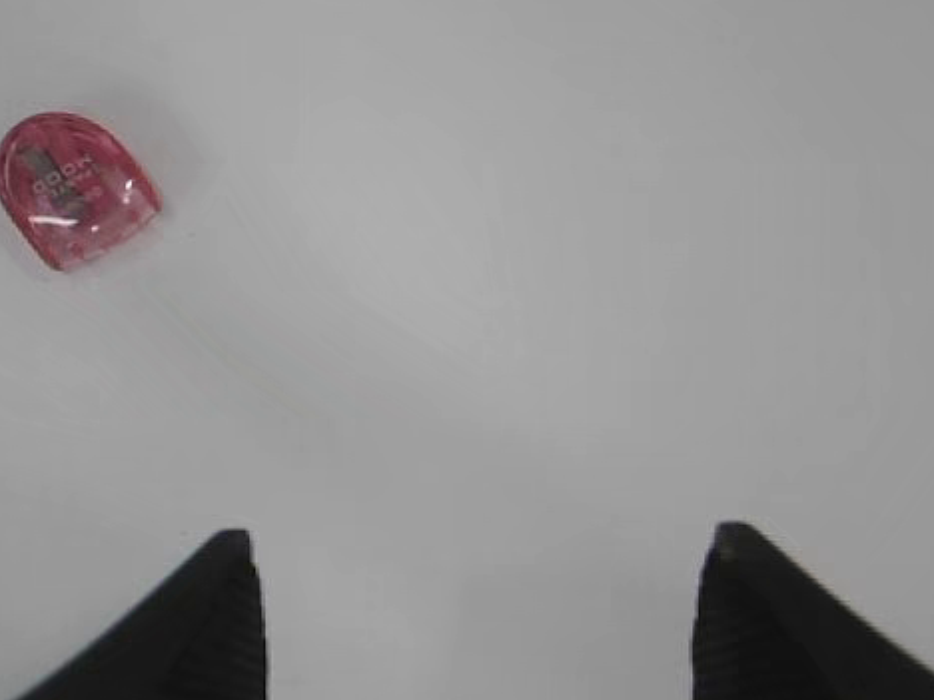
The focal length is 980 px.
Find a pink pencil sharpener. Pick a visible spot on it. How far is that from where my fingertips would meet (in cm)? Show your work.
Where the fingertips would meet: pixel (477, 554), depth ≈ 12.1 cm
Pink pencil sharpener: pixel (76, 196), depth ≈ 28.0 cm
Ahead = object depth − fingertip depth = 28.0 − 12.1 = 15.9 cm
Right of the fingertips ≈ -11.5 cm
Down from the fingertips ≈ -6.9 cm
Total distance = √(ahead² + right² + down²) = √(15.9² + (-11.5)² + (-6.9)²) = 20.8 cm
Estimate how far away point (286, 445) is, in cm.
30.8
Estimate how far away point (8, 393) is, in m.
0.29
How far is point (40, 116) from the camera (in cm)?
27.6
